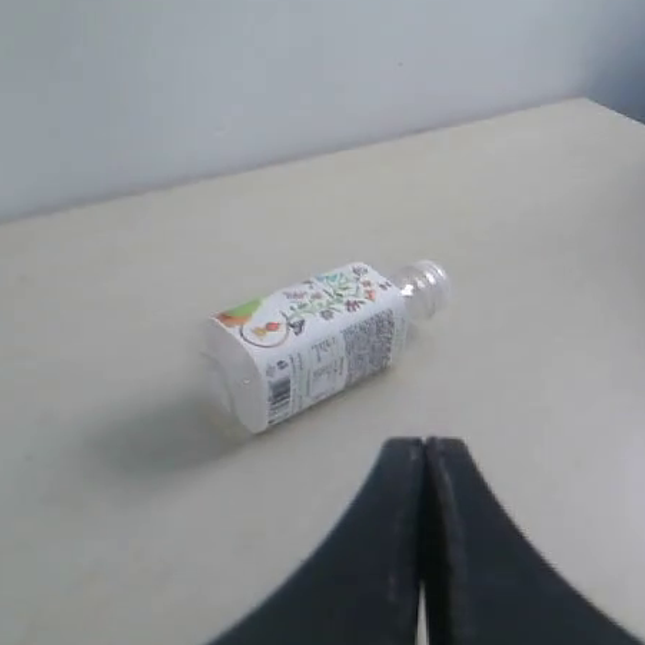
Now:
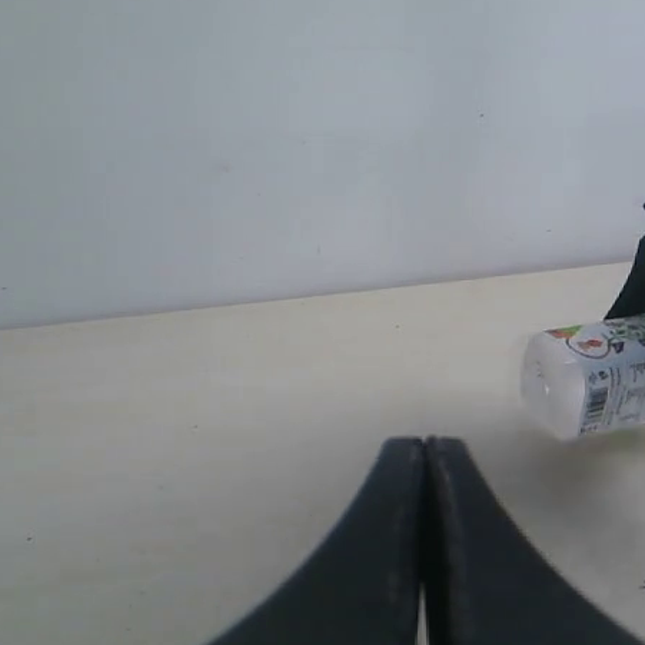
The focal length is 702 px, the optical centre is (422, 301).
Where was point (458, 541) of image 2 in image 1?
on the gripper
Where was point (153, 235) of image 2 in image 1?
out of view
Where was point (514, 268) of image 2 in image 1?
[186, 177]
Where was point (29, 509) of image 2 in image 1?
out of view
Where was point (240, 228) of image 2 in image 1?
out of view
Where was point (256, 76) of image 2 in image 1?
out of view
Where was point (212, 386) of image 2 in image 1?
out of view
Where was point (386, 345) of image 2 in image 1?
[7, 304]
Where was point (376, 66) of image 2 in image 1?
out of view
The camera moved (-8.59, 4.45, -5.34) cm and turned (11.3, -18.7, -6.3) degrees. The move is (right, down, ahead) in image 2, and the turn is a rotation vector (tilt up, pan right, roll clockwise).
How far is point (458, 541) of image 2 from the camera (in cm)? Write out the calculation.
Same point in image 1: it moves with the camera, so can't triangulate
Depth ≈ 8.3 cm
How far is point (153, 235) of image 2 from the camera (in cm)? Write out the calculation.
Same point in image 1: out of view, so can't triangulate
Depth ≈ 61.2 cm
